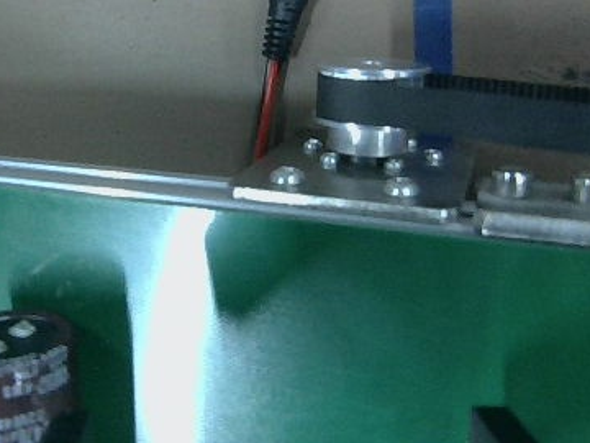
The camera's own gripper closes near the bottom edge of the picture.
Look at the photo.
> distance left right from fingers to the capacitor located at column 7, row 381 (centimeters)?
5.9 to the left
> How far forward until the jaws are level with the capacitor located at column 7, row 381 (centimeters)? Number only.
0.8
